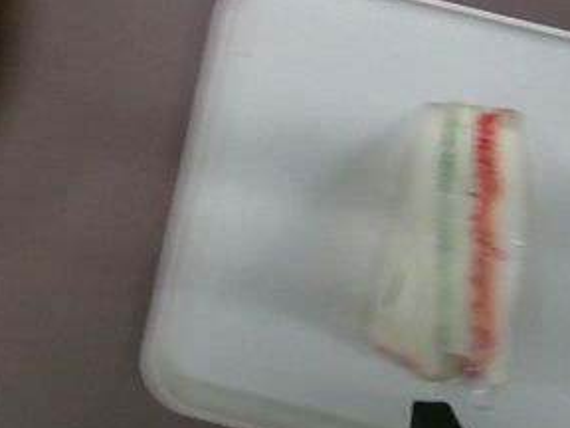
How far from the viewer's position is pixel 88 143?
1.407 feet

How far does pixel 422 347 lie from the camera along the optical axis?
41.3 centimetres

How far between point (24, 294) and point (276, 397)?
0.163 m

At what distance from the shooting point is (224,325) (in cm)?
45.3

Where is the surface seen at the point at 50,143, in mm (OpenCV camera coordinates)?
(-134, -40, 430)

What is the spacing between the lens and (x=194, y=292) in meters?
0.448

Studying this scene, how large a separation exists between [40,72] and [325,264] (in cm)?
19.3

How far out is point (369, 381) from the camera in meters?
0.457

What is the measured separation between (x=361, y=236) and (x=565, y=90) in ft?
0.433

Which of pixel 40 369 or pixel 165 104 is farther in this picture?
pixel 40 369

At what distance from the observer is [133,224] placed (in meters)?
0.441

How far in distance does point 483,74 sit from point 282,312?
0.173m

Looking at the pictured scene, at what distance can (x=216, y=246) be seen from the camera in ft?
1.441

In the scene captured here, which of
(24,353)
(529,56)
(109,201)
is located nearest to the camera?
(529,56)

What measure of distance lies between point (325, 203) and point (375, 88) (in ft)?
0.226

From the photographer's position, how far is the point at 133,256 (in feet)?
1.466

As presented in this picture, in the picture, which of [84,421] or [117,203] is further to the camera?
[84,421]

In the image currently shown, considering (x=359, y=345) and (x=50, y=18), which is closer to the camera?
(x=50, y=18)

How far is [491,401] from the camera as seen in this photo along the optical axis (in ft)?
1.494

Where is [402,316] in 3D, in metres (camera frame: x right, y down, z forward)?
(0.062, 0.054, 0.417)

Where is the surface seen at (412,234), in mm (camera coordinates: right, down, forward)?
(67, 10, 411)

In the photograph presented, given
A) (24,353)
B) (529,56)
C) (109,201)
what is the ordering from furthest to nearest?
(24,353) → (109,201) → (529,56)

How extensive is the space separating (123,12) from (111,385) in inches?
8.82
